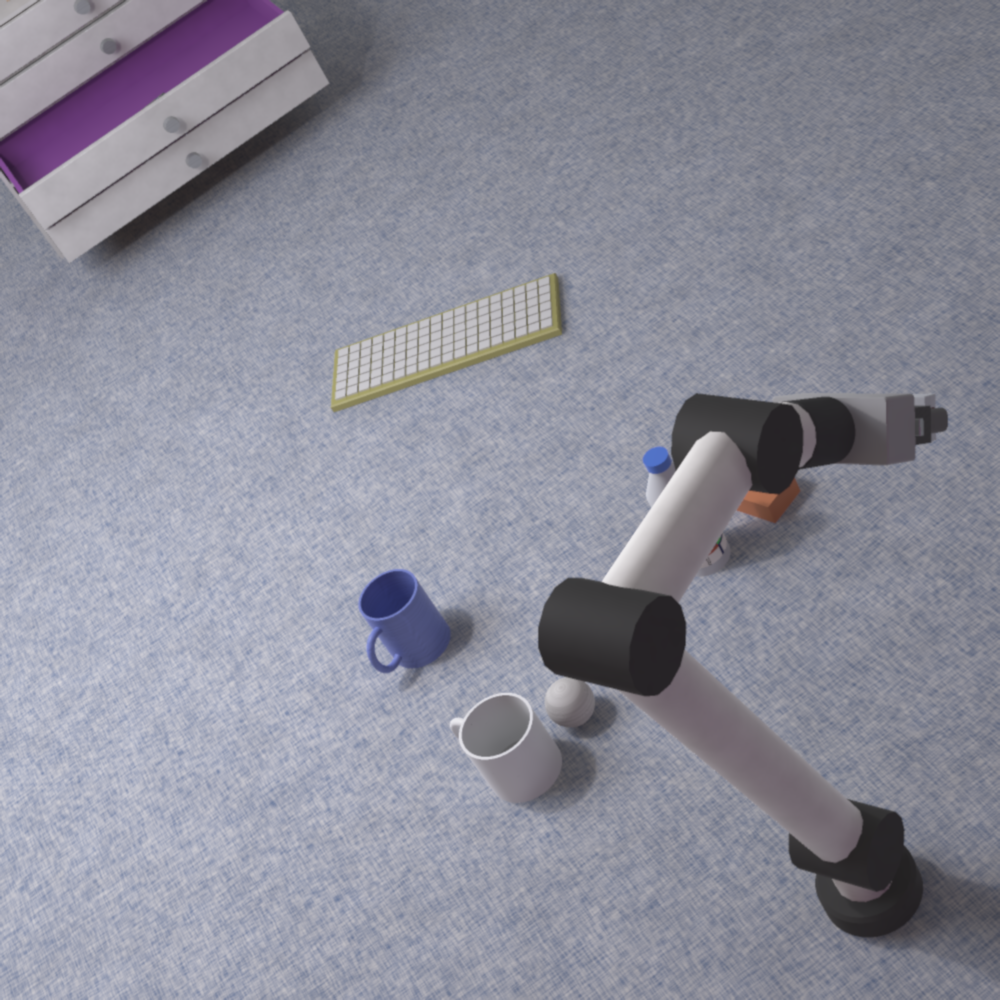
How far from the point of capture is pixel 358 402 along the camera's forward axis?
2612 millimetres

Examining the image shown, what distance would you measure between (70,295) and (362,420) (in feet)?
2.77

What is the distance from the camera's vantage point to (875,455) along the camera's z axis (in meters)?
1.54

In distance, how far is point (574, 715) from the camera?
2.01 meters

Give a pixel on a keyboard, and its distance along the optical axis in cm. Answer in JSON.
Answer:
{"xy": [447, 342], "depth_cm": 260.1}

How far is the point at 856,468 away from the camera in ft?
7.00

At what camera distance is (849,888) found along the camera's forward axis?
5.565ft

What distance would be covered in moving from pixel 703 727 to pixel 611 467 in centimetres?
92.7

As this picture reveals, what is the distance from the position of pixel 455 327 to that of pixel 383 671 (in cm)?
64.2

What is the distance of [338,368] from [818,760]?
1079 mm

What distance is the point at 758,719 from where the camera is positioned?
4.865ft

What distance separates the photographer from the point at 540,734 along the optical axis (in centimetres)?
197.2

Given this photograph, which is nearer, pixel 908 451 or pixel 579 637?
pixel 579 637

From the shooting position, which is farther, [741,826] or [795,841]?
[741,826]

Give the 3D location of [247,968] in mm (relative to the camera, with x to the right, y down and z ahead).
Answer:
(-280, 519, 2001)

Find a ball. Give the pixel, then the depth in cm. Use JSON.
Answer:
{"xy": [569, 702], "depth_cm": 200.4}

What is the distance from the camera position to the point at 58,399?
2.96 meters

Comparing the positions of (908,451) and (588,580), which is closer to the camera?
(588,580)

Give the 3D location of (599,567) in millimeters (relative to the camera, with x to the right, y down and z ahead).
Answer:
(121, 82, 2197)
